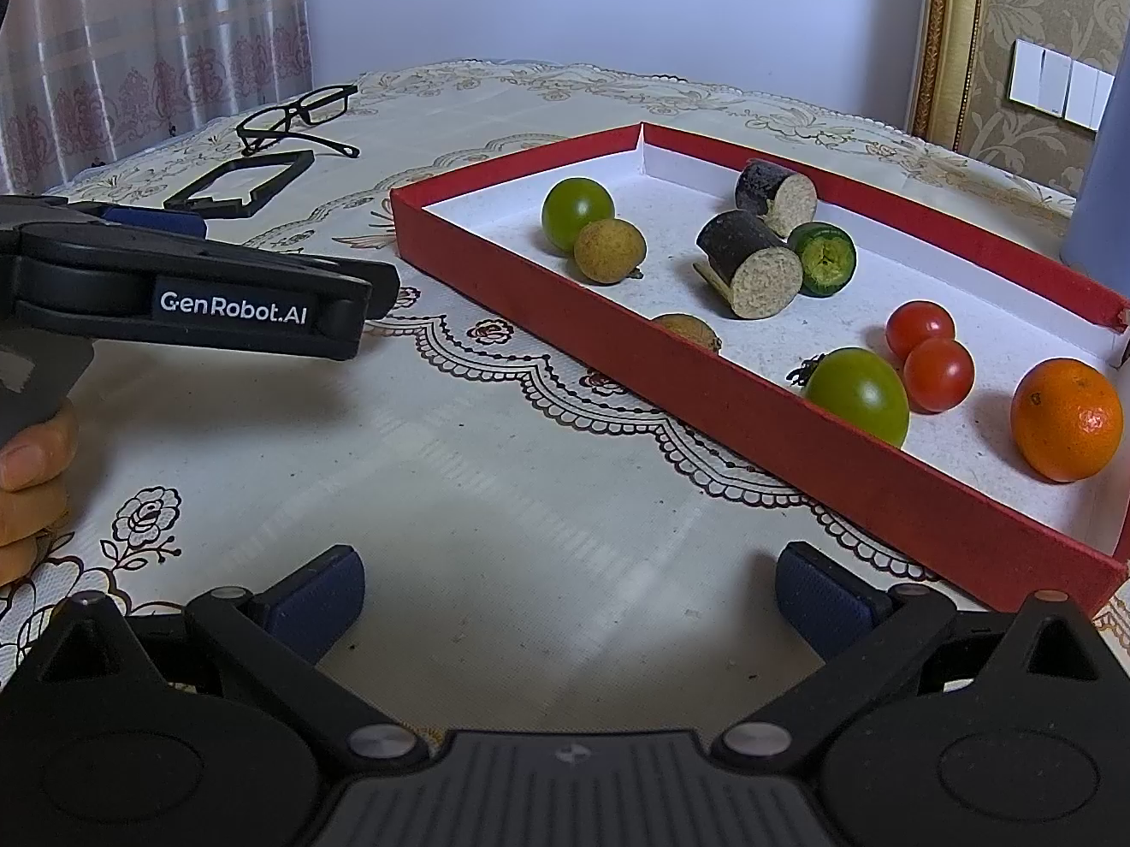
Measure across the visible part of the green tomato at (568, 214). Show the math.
Physical span: about 3.4 cm
Endpoints: (546, 236), (600, 185)
Span in the image = sqrt((600 - 546)^2 + (236 - 185)^2) = 74 px
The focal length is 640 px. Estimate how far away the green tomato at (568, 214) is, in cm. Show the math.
Distance from the camera = focal length * physical span / span in the image = 640 * 3.4 / 74 = 29.4 cm
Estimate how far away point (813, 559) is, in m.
0.12
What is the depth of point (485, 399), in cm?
21.5
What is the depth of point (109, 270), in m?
0.10
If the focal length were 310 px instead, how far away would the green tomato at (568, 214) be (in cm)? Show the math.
Distance from the camera = focal length * physical span / span in the image = 310 * 3.4 / 74 = 14.2 cm
